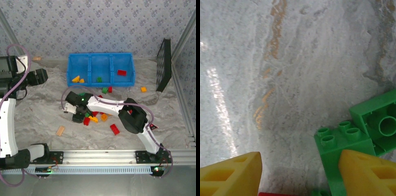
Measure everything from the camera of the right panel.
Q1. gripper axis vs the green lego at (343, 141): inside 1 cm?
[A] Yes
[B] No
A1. B

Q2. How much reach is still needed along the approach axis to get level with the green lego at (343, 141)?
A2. 0.9 cm

